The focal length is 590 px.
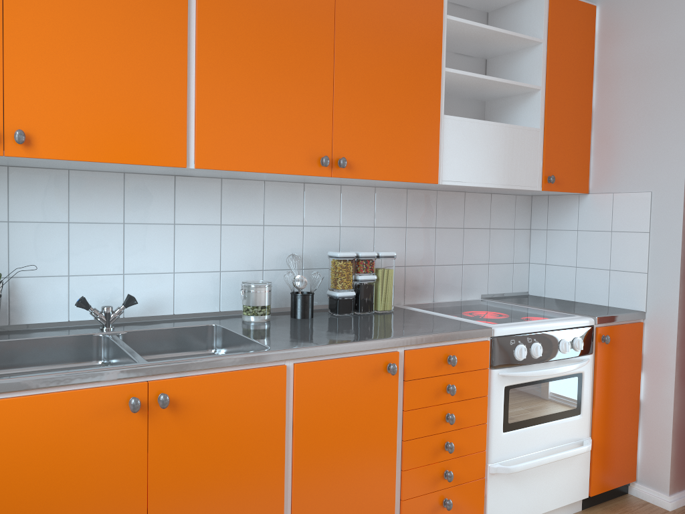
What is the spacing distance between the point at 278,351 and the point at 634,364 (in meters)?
1.82

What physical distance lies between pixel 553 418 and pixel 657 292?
2.60 ft

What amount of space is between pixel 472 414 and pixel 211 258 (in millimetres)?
1158

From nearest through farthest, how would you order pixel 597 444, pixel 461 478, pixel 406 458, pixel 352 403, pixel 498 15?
pixel 352 403
pixel 406 458
pixel 461 478
pixel 597 444
pixel 498 15

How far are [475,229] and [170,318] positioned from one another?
64.4 inches

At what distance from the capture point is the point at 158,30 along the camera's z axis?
1.84 metres

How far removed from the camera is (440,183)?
248 centimetres

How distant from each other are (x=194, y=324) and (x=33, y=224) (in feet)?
2.12

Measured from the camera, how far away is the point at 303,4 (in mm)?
2092

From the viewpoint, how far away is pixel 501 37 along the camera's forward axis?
2679mm

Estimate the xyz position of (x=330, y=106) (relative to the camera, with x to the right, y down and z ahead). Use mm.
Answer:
(20, -525, 2169)

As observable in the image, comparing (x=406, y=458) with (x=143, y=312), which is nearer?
(x=406, y=458)

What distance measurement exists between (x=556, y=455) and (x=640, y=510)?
0.62 m

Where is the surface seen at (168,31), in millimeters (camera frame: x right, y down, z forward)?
(-490, -684, 1855)

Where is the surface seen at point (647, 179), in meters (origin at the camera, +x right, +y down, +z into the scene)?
(1.48, -0.32, 2.71)

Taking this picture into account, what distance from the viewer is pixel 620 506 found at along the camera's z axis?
2652mm

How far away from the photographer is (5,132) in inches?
64.7

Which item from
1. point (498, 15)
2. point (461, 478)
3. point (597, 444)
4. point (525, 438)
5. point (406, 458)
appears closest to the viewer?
point (406, 458)

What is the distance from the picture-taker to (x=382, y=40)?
2275mm

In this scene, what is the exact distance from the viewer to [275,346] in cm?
182

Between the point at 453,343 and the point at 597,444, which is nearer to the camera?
the point at 453,343

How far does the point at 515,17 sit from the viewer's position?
2.89 m

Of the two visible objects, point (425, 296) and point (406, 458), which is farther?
point (425, 296)
